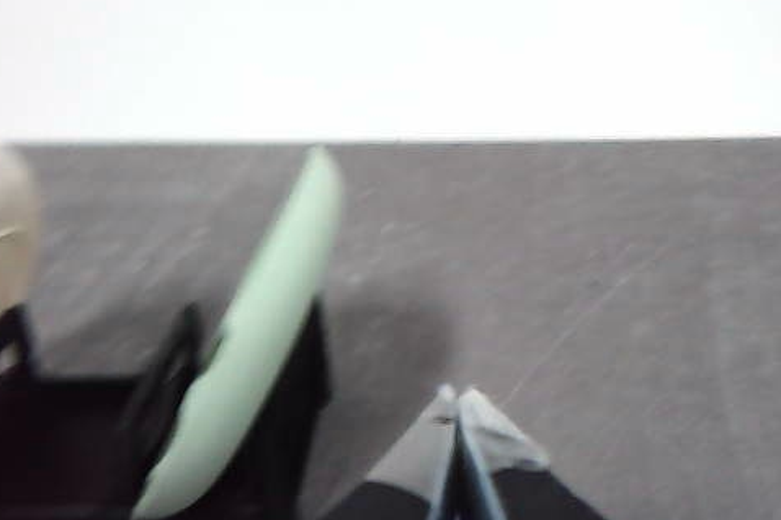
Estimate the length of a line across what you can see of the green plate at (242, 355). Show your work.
Physical size ~ 17.2 cm
Edges: (169, 516), (337, 171)
Apparent size = sqrt((337 - 169)**2 + (516 - 171)**2) = 384 px
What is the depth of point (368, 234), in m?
0.640
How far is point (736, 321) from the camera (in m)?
0.525
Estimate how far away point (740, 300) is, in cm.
54.7
